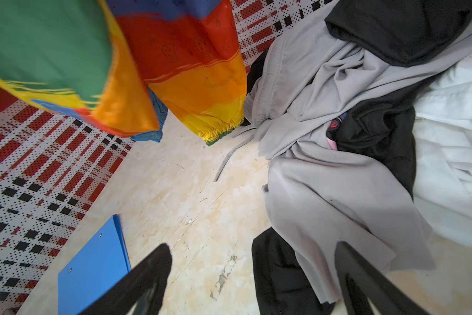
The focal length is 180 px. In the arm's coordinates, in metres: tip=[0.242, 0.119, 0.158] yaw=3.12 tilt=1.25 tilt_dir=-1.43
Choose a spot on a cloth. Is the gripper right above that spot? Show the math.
Cloth: pixel (459, 127)
Where the gripper would land: (312, 290)
Offset right in the picture ≈ 0.180 m
Offset up in the picture ≈ 0.109 m
Picture right, in the arm's axes = (cos(yaw), sin(yaw)) = (cos(3.12), sin(3.12)) = (-1.000, 0.022)
Picture up, in the arm's axes = (-sin(yaw), cos(yaw)) = (-0.022, -1.000)
Move = offset right × picture right + offset up × picture up = 0.180 × (-1.000, 0.022) + 0.109 × (-0.022, -1.000) = (-0.182, -0.105) m
Goal = tip + move = (0.242, 0.119) + (-0.182, -0.105) = (0.060, 0.014) m
Length of the move = √((-0.182)² + (-0.105)²) = 0.210 m
Lined up (within 0.02 m)? 0.210 ≥ 0.02, so no
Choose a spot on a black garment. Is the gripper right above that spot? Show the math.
Black garment: pixel (404, 31)
Where the gripper would land: (312, 290)
Offset right in the picture ≈ 0.162 m
Offset up in the picture ≈ 0.182 m
Picture right, in the arm's axes = (cos(yaw), sin(yaw)) = (cos(3.12), sin(3.12)) = (-1.000, 0.022)
Picture up, in the arm's axes = (-sin(yaw), cos(yaw)) = (-0.022, -1.000)
Move = offset right × picture right + offset up × picture up = 0.162 × (-1.000, 0.022) + 0.182 × (-0.022, -1.000) = (-0.166, -0.178) m
Goal = tip + move = (0.242, 0.119) + (-0.166, -0.178) = (0.076, -0.059) m
Length of the move = √((-0.166)² + (-0.178)²) = 0.243 m
Lined up (within 0.02 m)? 0.243 ≥ 0.02, so no
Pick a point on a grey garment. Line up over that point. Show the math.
Grey garment: pixel (334, 197)
Where the gripper would land: (312, 290)
Offset right in the picture ≈ 0.049 m
Offset up in the picture ≈ 0.066 m
Picture right, in the arm's axes = (cos(yaw), sin(yaw)) = (cos(3.12), sin(3.12)) = (-1.000, 0.022)
Picture up, in the arm's axes = (-sin(yaw), cos(yaw)) = (-0.022, -1.000)
Move = offset right × picture right + offset up × picture up = 0.049 × (-1.000, 0.022) + 0.066 × (-0.022, -1.000) = (-0.050, -0.065) m
Goal = tip + move = (0.242, 0.119) + (-0.050, -0.065) = (0.192, 0.054) m
Length of the move = √((-0.050)² + (-0.065)²) = 0.082 m
Already lined up (within 0.02 m)? 0.082 ≥ 0.02, so no
